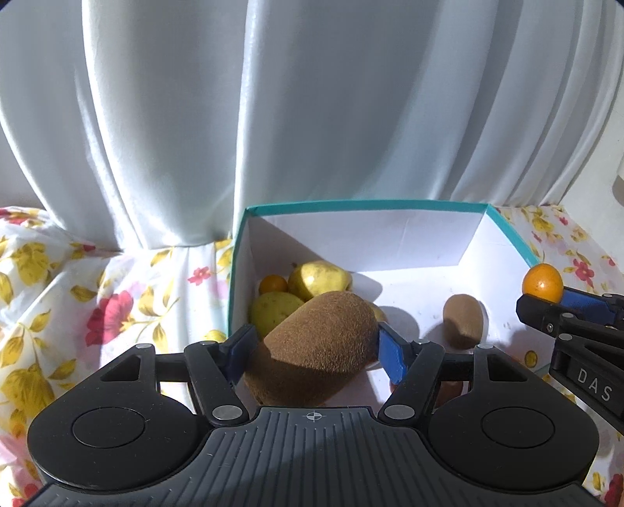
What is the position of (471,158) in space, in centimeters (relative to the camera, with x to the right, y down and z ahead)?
(25.0, -15.4, 38.9)

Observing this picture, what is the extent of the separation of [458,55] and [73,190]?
52.2cm

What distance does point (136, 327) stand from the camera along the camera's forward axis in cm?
29.1

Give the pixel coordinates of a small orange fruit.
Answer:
(273, 284)

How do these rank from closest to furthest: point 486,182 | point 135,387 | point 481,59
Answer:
point 135,387
point 481,59
point 486,182

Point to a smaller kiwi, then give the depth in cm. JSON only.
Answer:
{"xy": [463, 326], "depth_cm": 27.0}

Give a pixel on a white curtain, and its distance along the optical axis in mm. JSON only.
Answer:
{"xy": [312, 117], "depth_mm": 295}

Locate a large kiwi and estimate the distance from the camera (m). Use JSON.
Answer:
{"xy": [312, 350], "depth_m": 0.115}

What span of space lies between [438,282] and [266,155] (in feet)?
0.871

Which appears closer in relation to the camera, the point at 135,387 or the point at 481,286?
the point at 135,387

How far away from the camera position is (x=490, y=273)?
31.4 cm

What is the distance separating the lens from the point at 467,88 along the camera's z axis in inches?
11.42

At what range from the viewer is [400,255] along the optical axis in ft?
1.153

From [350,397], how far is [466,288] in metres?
0.216

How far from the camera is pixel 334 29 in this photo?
223mm

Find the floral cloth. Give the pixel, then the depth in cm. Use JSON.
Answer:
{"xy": [117, 307], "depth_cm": 30.7}

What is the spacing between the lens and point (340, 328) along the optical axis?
12.4 centimetres

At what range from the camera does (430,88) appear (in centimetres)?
29.9

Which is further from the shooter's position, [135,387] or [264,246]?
[264,246]

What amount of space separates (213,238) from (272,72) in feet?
0.773

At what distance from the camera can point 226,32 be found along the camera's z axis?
20.7cm

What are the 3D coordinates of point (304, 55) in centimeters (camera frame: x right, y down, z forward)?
(-0.8, -19.6, 23.4)
